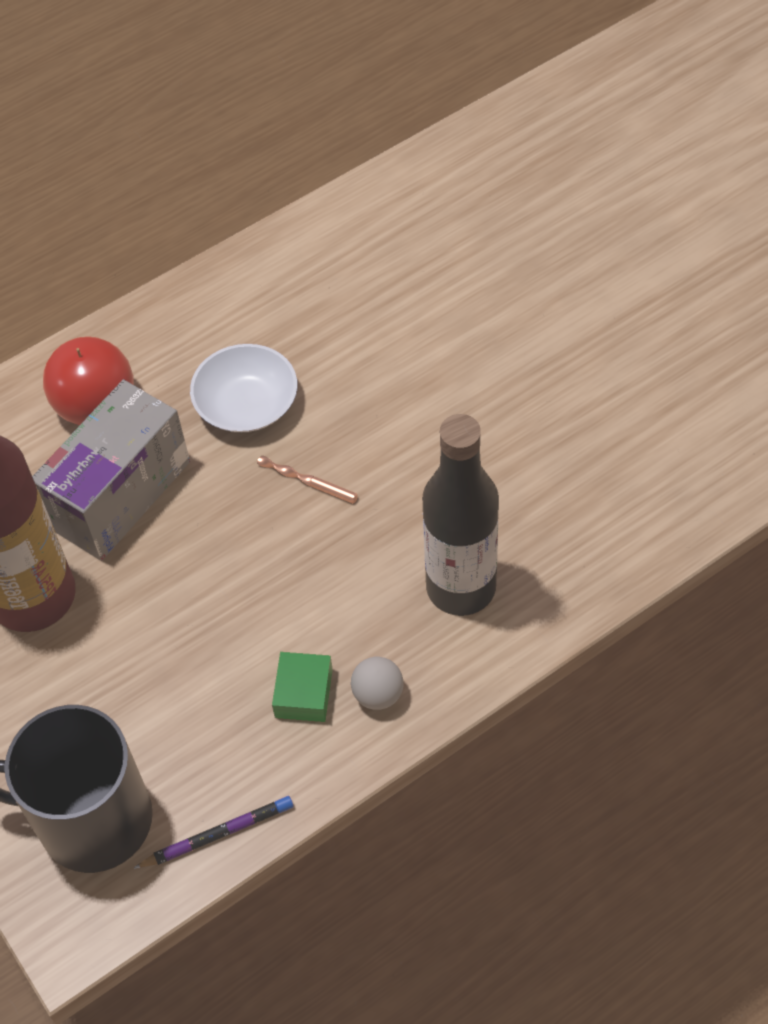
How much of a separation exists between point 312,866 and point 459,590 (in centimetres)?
84.1

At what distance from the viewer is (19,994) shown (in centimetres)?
201.6

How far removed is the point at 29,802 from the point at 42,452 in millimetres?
360

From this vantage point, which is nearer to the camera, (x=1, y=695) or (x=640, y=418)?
(x=1, y=695)

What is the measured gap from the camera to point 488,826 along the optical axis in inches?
82.83

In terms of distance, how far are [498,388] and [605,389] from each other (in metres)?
0.097

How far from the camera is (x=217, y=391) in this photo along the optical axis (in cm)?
151.7

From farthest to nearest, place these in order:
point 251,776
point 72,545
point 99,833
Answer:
point 72,545, point 251,776, point 99,833

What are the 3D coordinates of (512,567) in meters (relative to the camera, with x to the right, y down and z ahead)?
(0.110, 0.047, 1.413)

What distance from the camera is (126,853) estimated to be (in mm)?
1280

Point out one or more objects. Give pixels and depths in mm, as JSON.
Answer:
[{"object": "bottle", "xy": [460, 523], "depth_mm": 1268}]

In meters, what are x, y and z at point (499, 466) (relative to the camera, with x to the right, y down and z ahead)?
(0.103, -0.040, 1.468)

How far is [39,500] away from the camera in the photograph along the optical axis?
1300 millimetres

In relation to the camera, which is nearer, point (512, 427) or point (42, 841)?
point (42, 841)

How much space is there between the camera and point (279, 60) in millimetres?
2851

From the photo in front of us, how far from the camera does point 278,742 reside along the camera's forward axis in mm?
1337

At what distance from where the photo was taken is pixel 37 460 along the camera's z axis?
1.492 metres

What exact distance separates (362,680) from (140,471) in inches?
10.71
